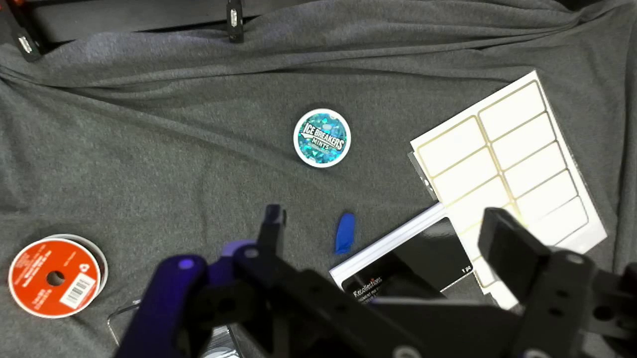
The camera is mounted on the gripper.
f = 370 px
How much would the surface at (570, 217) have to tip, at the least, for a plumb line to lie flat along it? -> approx. 89°
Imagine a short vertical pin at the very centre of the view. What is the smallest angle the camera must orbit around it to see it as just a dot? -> approx. 13°
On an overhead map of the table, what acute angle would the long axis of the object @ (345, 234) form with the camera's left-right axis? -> approx. 83°
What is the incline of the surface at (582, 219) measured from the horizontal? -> approx. 0°
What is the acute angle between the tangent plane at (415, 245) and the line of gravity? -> approx. 87°
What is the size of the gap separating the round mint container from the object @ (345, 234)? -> approx. 0.073 m
